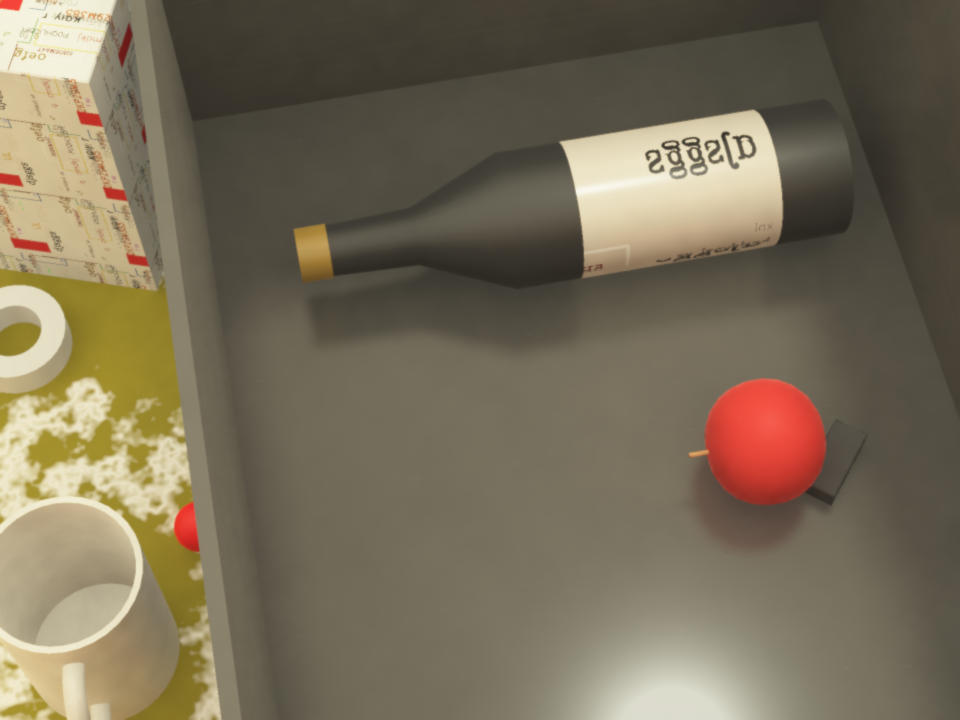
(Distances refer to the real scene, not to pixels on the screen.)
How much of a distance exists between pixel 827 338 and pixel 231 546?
0.38 meters

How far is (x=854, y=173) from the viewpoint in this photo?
1.04 m

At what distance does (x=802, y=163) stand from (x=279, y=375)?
307 mm

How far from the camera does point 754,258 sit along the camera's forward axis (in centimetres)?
101.7

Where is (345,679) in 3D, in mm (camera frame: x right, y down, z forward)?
(-68, 161, 902)

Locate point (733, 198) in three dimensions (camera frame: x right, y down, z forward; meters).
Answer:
(0.136, -0.087, 0.959)

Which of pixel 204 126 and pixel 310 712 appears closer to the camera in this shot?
pixel 310 712

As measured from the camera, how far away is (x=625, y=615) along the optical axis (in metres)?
0.92

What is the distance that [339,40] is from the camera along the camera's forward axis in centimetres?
102.5

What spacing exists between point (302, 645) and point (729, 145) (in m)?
0.35

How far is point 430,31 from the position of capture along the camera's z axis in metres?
1.03

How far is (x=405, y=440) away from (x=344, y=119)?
21.5 cm

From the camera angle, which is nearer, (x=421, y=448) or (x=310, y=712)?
(x=310, y=712)

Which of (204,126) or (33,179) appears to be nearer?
(33,179)

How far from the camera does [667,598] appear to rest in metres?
0.92

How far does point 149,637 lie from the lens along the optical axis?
850mm

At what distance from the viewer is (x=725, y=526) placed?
3.083 ft

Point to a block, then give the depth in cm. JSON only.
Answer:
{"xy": [837, 460], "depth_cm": 94.4}
